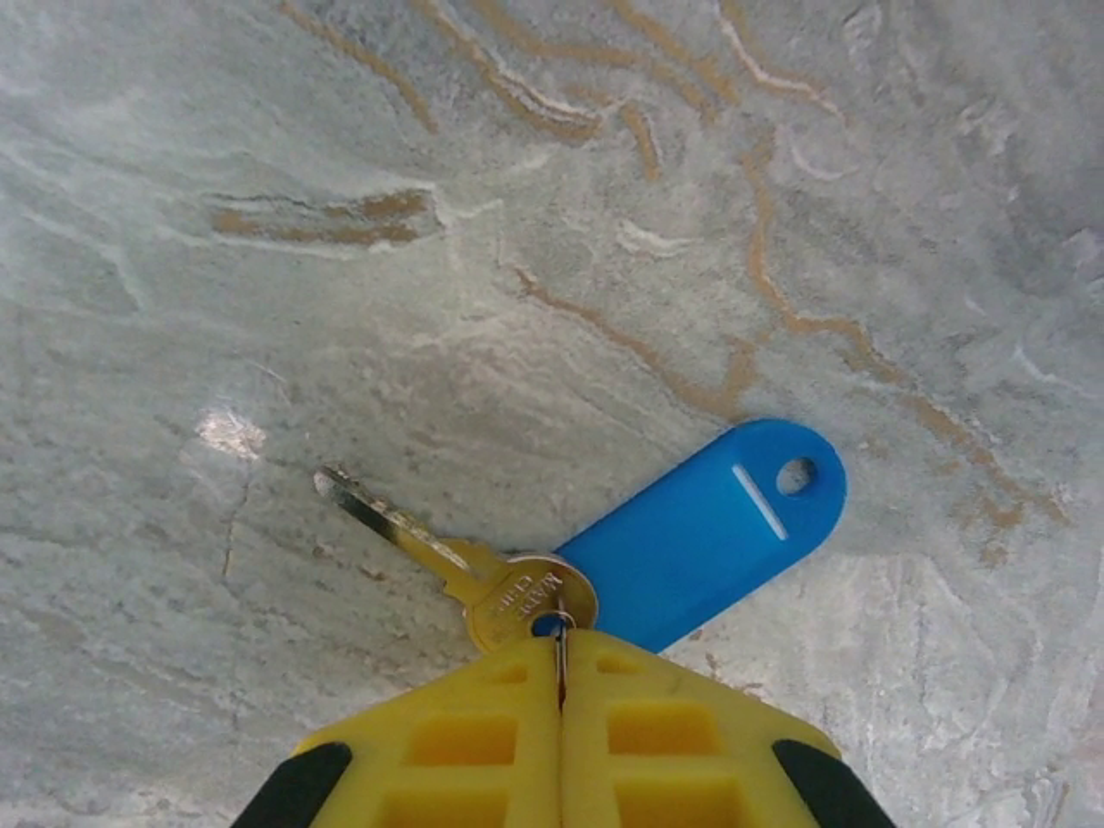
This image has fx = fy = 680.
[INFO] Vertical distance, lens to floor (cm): 8
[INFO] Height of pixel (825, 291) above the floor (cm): 0
